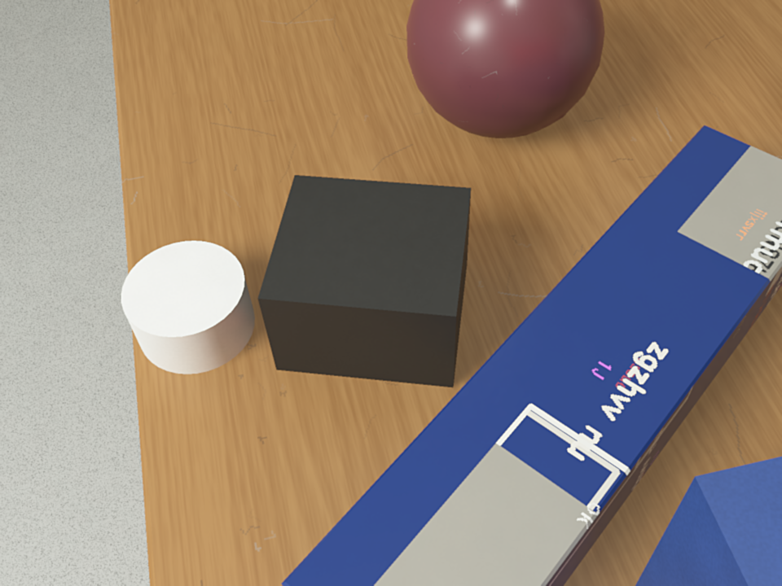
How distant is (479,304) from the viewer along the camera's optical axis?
28.8 centimetres

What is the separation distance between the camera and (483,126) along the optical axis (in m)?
0.311

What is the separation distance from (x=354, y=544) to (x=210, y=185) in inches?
6.80

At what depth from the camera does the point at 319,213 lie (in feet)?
0.870

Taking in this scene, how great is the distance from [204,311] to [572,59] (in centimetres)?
15.0

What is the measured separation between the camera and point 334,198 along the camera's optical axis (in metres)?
0.269

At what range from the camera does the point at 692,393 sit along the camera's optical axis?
237 mm

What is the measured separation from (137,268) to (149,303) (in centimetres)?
1.6

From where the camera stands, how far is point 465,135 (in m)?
0.341

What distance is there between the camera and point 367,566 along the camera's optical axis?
0.199m

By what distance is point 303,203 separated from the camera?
0.880ft

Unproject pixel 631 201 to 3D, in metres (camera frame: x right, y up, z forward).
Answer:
(0.089, 0.034, 0.315)

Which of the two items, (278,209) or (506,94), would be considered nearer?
(506,94)

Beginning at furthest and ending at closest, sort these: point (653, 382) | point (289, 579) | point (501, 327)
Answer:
point (501, 327), point (653, 382), point (289, 579)

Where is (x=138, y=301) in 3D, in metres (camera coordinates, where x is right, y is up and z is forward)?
(-0.079, -0.003, 0.268)

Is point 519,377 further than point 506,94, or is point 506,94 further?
point 506,94

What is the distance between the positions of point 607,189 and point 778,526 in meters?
0.180

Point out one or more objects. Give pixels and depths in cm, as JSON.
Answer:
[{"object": "block", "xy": [368, 280], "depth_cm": 24.8}]
